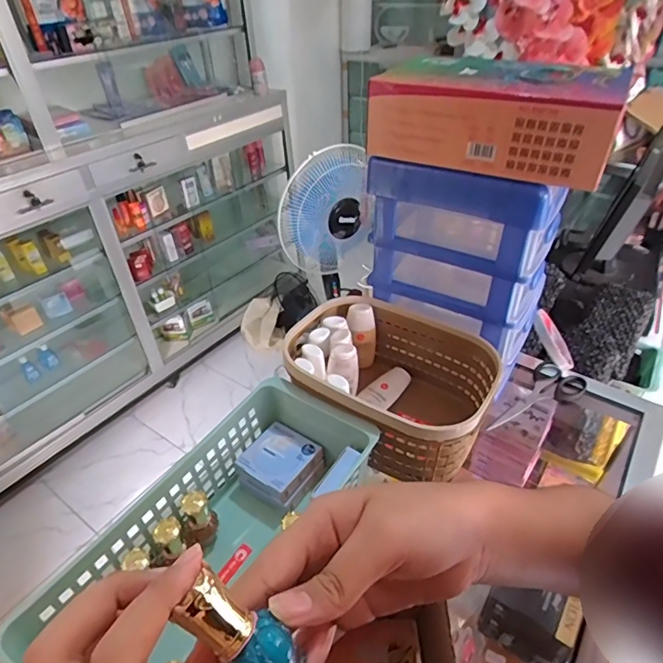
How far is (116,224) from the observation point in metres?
1.642

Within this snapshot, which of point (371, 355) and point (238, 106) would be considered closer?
point (371, 355)

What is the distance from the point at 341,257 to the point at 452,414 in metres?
1.051

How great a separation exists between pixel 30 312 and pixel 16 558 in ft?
2.485

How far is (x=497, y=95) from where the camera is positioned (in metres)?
0.380

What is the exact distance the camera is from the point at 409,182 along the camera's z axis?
0.467 metres

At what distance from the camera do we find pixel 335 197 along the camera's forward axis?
1.399 m

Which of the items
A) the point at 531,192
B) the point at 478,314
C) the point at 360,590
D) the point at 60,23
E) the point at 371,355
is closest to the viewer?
the point at 360,590

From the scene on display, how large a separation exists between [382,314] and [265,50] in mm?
2089

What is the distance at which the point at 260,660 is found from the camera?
0.176 meters

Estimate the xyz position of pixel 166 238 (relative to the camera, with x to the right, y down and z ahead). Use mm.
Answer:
(-633, -357, 1802)

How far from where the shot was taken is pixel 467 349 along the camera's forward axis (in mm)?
527

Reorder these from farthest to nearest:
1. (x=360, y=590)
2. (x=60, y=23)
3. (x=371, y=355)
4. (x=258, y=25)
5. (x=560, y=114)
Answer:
(x=258, y=25)
(x=60, y=23)
(x=371, y=355)
(x=560, y=114)
(x=360, y=590)

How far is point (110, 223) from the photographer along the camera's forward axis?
154.2 centimetres

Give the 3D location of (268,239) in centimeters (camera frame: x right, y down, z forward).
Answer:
(-29.0, -42.0, 215.1)

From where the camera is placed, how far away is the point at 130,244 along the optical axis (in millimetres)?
1699

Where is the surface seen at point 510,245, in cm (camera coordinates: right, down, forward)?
(17.1, -8.2, 45.0)

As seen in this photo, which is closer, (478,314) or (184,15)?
(478,314)

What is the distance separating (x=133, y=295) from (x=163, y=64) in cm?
98.5

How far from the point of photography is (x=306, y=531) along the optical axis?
0.220m

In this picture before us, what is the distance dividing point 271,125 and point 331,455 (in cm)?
179.3

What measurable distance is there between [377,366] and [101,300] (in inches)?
82.58

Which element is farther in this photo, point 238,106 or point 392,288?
point 238,106
